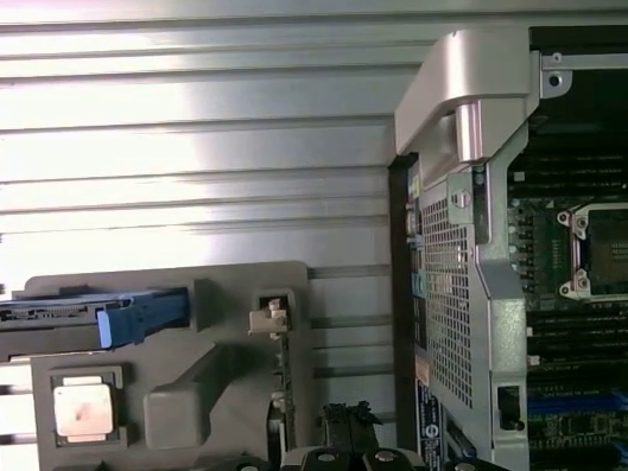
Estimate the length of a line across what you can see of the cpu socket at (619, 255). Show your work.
Real span ≈ 7.4 cm
Edges: (618, 203), (621, 299)
Span in pixels = √((621 - 618)² + (299 - 203)²) = 96 px
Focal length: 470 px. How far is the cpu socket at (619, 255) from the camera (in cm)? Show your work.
Distance = focal length · real span / span in pixels = 470 · 7.4 / 96 = 36.2 cm
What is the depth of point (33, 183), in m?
0.365
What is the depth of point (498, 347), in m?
0.206
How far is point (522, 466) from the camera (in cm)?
20.8
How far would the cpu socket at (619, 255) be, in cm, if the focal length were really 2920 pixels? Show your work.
Distance = focal length · real span / span in pixels = 2920 · 7.4 / 96 = 225.1 cm
